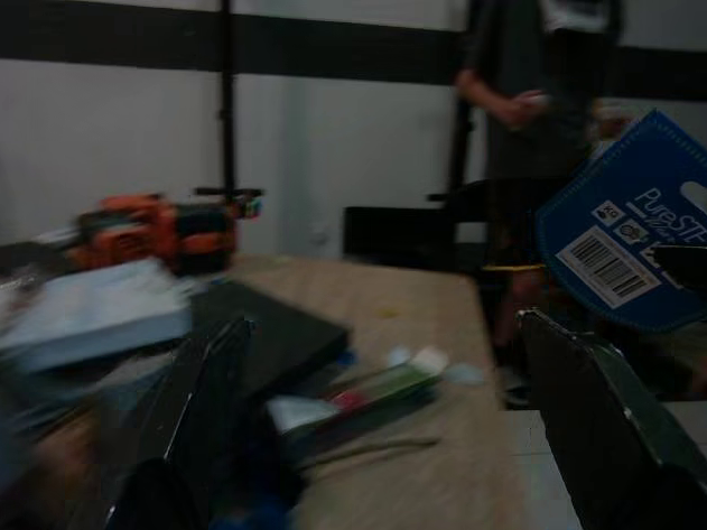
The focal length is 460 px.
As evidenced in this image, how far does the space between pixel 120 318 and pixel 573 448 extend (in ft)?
1.02

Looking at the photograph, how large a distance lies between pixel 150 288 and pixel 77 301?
5.5cm

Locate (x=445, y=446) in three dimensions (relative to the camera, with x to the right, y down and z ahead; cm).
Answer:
(6.4, 12.7, 31.9)

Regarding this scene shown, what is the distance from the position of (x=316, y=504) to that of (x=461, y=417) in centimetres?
13.3

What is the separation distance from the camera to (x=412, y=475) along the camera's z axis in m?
0.29

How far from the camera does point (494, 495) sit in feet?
0.92

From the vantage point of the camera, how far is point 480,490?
0.28 metres

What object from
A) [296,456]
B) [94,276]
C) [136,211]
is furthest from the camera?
[136,211]

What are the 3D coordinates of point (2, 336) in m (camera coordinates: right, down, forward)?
(-0.241, 0.049, 0.315)

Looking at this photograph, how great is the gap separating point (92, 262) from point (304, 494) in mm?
341

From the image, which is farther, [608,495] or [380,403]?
[380,403]

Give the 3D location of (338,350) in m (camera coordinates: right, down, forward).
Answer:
(-0.012, 0.071, 0.383)

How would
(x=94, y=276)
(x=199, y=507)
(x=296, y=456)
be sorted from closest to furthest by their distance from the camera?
(x=199, y=507) → (x=296, y=456) → (x=94, y=276)

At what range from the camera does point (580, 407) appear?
8.3 centimetres

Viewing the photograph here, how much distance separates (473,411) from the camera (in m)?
0.36

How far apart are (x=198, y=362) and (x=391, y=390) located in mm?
288

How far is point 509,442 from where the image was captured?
325mm

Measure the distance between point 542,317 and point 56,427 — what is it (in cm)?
27.0

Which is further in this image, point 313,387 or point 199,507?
point 313,387

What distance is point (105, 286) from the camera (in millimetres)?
402

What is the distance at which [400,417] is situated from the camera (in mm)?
346

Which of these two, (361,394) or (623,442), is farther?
(361,394)

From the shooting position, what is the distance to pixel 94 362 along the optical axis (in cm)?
30.7
